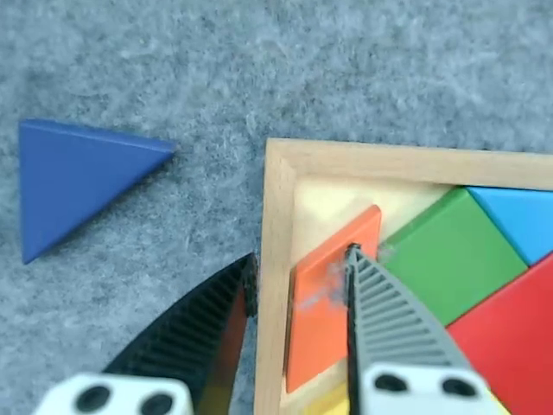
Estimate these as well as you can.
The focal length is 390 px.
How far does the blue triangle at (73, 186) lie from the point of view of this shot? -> 118 mm
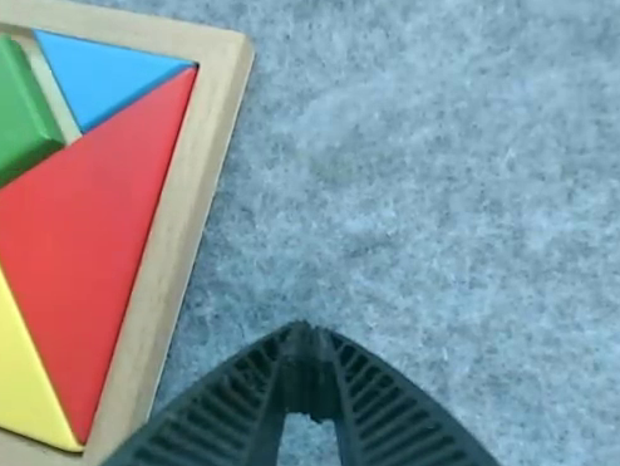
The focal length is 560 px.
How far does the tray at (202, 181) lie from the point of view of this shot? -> 140 mm
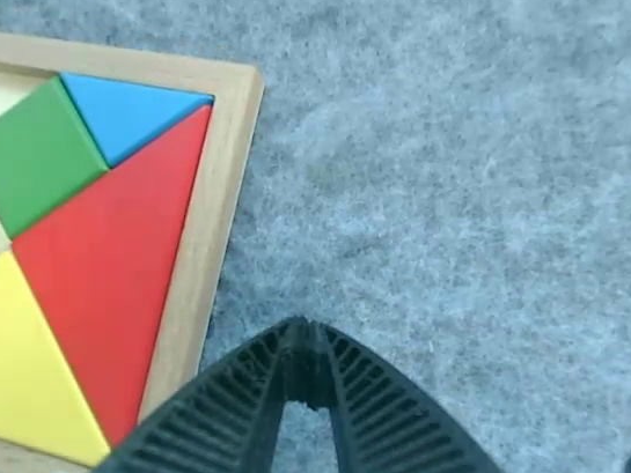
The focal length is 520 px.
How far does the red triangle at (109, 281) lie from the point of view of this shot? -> 139 mm
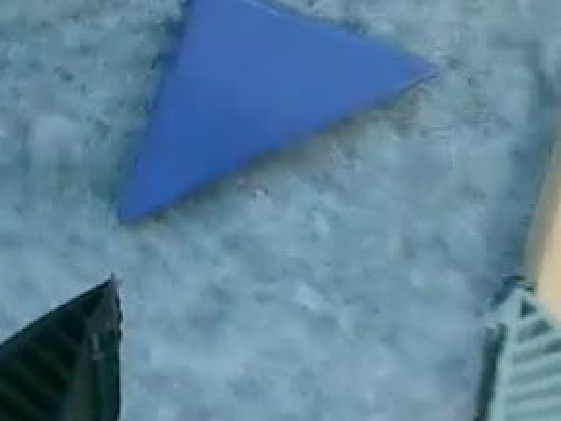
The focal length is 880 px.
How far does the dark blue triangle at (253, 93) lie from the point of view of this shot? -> 159 mm
